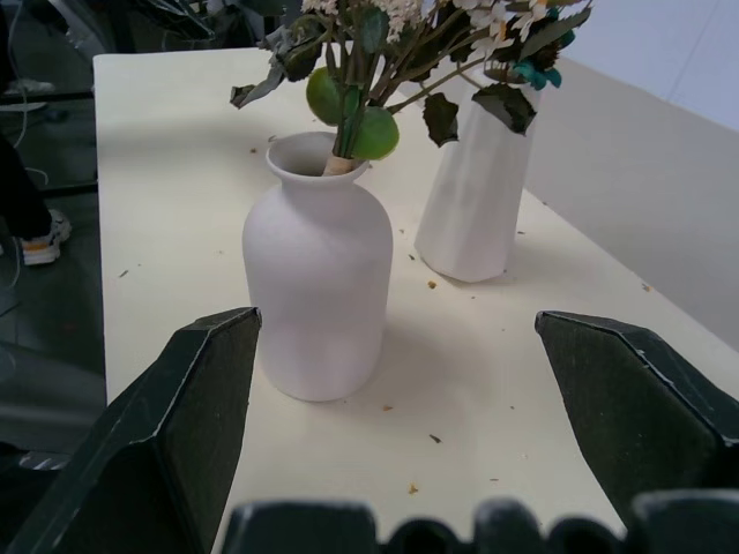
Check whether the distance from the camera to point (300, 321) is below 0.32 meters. Yes.
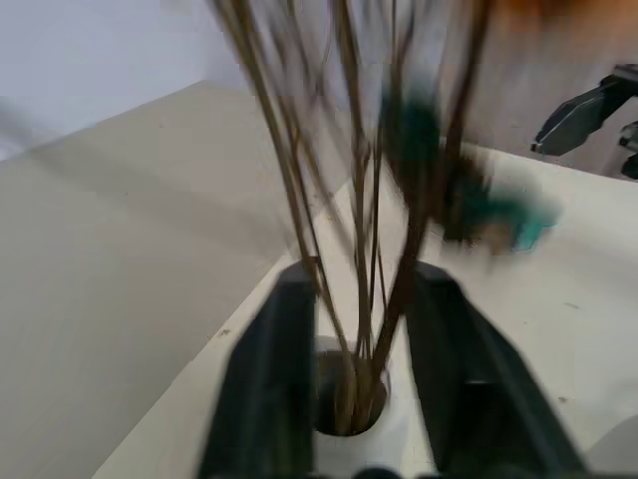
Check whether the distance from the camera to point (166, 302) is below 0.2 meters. No.
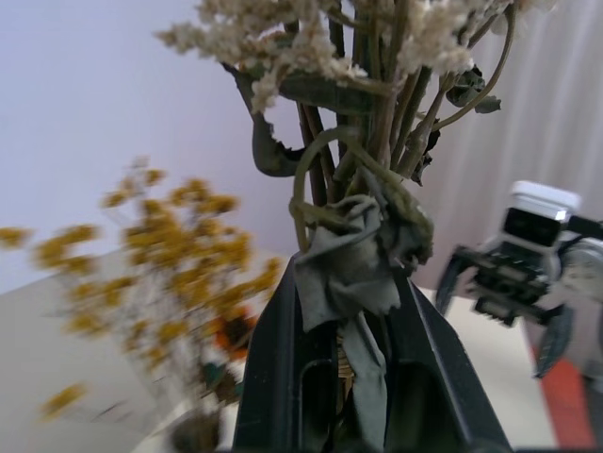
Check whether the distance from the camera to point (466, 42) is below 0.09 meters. Yes.
